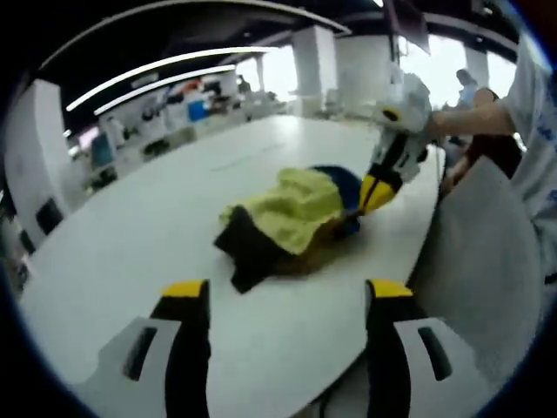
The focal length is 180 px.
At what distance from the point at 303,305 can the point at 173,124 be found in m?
2.547

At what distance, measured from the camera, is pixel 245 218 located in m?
0.257

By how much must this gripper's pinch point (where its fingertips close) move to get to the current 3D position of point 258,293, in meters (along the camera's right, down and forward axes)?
(-0.032, 0.067, 0.096)

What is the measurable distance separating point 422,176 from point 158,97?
20.335 ft

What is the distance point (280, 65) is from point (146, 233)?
18.438 ft

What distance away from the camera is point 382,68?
10.387 ft

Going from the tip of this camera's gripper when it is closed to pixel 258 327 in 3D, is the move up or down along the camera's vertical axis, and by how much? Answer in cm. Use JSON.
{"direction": "down", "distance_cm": 9.5}

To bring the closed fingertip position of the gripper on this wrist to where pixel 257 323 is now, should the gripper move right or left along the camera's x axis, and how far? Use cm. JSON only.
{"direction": "left", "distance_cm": 3.1}

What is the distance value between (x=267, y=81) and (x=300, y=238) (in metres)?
5.990

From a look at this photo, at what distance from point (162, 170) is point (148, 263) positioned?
21.71 inches

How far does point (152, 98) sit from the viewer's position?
12.371 ft

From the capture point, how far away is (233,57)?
4.411 m

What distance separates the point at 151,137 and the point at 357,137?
7.479 ft

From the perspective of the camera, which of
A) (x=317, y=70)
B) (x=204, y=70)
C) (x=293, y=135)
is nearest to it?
(x=293, y=135)

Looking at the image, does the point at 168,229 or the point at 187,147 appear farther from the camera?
the point at 187,147

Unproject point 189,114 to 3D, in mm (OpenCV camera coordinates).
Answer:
(-1305, -1217, 2074)

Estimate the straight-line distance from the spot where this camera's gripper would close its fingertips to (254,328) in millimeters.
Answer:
116

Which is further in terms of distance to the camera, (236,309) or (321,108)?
(321,108)

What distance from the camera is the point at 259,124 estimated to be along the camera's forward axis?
1.087 m

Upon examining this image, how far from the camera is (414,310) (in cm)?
6.3

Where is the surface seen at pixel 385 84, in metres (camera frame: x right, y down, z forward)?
(2.478, -2.941, 3.350)

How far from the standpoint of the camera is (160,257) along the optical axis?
281 mm

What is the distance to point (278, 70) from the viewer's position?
14.407ft

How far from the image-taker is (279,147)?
2.189ft

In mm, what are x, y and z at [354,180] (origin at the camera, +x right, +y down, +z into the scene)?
(121, -41, 307)

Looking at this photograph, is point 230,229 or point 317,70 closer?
point 230,229

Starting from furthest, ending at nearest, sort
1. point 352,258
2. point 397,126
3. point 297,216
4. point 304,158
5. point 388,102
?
point 304,158 → point 297,216 → point 352,258 → point 397,126 → point 388,102
